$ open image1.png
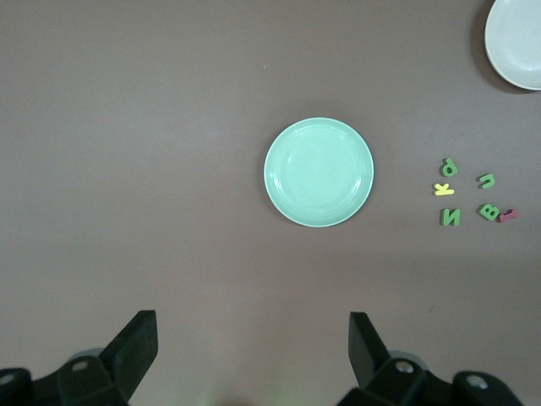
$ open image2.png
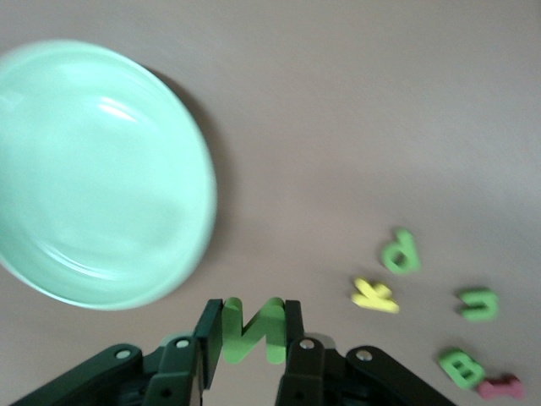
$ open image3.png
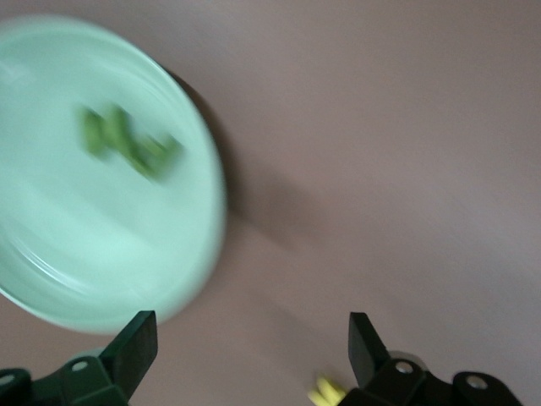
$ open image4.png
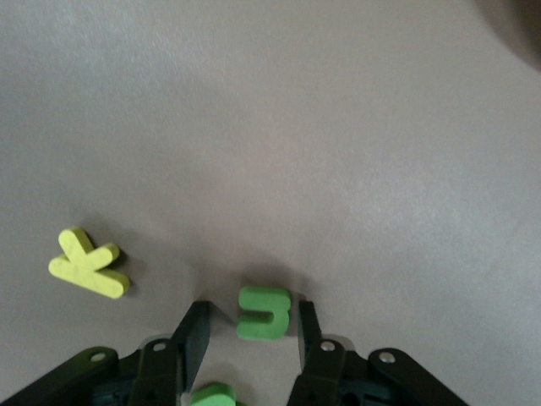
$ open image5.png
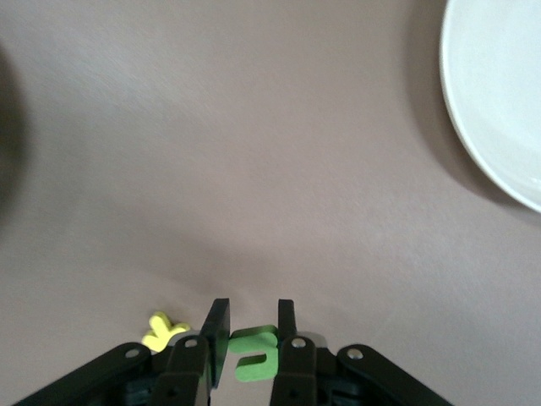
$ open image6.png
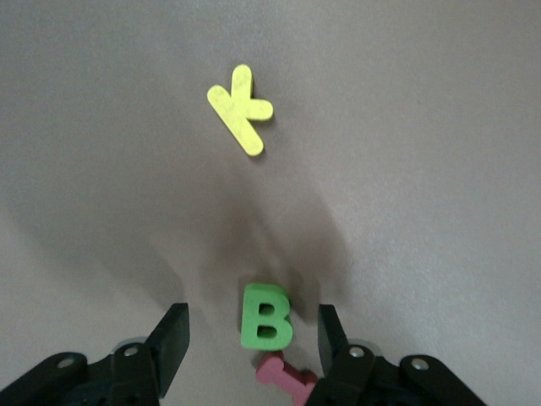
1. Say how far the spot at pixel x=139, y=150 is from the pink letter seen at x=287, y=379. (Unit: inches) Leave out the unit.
5.2
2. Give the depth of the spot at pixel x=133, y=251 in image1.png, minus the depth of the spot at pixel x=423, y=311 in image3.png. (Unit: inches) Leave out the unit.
17.0
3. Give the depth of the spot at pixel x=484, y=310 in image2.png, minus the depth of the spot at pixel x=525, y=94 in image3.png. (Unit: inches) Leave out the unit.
2.4
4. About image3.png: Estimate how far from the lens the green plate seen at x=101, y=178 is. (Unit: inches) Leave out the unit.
9.0
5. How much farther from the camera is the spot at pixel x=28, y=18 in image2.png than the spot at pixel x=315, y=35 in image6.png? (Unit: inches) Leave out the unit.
4.3
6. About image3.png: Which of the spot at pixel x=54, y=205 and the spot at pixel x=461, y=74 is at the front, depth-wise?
spot at pixel x=461, y=74
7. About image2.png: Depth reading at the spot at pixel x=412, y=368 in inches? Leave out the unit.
11.0
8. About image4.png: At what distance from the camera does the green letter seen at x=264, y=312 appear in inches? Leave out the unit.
6.1
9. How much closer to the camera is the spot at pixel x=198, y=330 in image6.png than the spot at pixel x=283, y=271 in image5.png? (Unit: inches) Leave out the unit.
1.7
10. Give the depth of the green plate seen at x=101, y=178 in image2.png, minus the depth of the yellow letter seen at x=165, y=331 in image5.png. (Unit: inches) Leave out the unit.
2.3
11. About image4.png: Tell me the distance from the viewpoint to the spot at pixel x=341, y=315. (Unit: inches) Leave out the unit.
6.3
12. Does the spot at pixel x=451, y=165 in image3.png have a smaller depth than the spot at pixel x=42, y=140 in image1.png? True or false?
true
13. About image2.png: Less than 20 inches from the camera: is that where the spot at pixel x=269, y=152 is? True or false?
true
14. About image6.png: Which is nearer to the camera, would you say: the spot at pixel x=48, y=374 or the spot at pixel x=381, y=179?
spot at pixel x=48, y=374
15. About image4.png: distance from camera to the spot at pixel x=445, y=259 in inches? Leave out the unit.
6.2
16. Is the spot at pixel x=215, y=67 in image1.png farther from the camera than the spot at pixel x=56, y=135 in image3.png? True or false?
true
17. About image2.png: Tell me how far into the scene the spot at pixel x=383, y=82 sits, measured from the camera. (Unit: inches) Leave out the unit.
9.1
